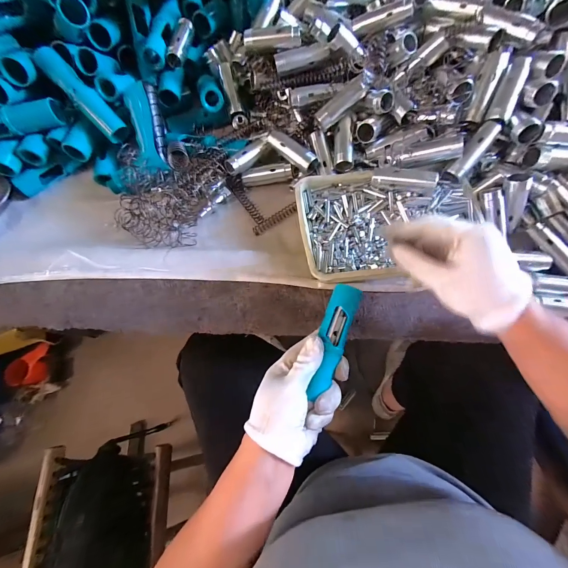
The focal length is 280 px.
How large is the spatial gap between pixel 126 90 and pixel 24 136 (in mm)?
147

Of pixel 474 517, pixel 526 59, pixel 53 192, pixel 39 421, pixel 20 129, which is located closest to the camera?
pixel 474 517

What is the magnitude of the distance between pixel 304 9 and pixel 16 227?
47.4 centimetres

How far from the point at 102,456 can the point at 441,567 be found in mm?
611

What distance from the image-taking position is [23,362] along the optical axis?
0.839m

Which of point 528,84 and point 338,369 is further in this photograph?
point 528,84

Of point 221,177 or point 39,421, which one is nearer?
point 221,177

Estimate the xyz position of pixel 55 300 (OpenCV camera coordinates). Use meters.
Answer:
(-0.273, 0.020, 0.334)

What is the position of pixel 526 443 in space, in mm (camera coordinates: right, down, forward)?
(375, 246, 432)

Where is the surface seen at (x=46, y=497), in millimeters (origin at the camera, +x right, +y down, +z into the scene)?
(-456, 409, 537)

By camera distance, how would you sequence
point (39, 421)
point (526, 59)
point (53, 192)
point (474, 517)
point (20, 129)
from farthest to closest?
point (39, 421)
point (53, 192)
point (20, 129)
point (526, 59)
point (474, 517)

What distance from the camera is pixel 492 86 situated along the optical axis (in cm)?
31.2

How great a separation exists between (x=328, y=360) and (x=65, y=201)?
41.3 centimetres

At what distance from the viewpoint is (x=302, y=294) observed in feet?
1.087

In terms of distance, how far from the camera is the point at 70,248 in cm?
35.2

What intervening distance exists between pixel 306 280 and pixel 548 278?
272mm

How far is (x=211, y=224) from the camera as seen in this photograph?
0.366 m

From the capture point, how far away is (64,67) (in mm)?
341

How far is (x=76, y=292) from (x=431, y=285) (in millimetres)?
386

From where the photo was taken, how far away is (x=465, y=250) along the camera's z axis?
0.740 ft

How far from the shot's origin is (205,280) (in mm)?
330

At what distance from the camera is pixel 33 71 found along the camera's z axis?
1.135ft

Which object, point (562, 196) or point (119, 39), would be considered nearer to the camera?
point (562, 196)
